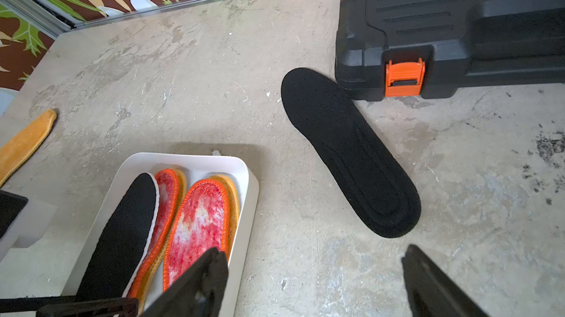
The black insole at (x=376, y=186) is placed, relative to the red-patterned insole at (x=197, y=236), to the right in this shot.
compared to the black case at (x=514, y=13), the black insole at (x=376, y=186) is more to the left in this shot.
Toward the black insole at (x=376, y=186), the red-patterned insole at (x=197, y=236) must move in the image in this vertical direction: up.
